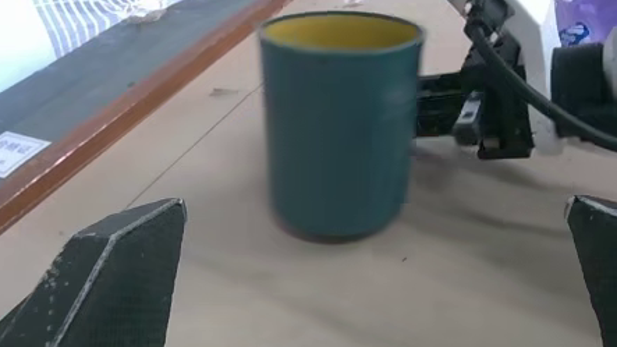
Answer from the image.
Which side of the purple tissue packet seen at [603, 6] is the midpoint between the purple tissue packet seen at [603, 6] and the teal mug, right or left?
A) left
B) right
A
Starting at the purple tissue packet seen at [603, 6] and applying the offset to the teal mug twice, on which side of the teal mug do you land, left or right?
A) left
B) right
A
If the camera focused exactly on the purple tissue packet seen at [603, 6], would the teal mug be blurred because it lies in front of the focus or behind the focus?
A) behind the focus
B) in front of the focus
B
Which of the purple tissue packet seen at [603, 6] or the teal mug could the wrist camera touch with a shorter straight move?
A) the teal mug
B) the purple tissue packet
A
